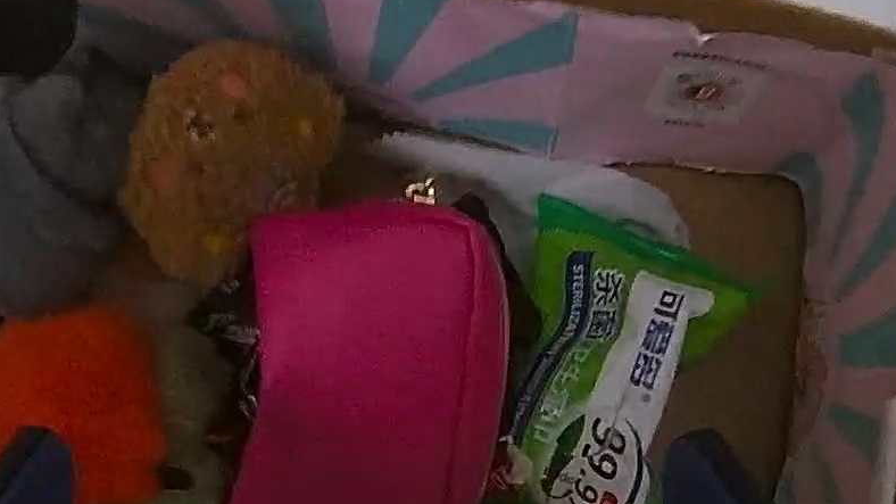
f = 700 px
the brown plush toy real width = 6.6 centimeters
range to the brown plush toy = 18.5 centimeters
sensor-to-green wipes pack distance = 17.2 centimeters
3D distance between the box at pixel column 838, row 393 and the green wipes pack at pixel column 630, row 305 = 6.8 centimeters
